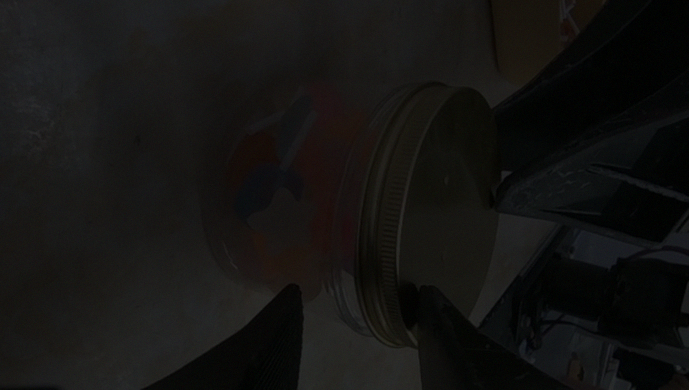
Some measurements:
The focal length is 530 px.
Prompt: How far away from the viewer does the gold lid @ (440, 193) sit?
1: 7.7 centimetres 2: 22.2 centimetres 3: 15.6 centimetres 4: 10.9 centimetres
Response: 3

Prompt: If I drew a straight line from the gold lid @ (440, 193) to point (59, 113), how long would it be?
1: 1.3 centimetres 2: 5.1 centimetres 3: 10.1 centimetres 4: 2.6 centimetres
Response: 3

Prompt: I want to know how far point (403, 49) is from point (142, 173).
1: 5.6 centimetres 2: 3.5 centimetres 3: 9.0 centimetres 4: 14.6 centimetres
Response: 4

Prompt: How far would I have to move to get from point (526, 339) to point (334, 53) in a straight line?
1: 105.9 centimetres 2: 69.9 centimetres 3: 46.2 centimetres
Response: 3

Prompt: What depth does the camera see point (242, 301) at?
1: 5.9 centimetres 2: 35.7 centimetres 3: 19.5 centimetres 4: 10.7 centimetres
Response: 3

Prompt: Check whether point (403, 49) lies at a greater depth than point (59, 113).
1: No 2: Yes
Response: 2

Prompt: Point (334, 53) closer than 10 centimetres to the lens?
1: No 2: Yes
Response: 1

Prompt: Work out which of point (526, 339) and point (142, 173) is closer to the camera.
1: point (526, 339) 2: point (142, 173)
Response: 2

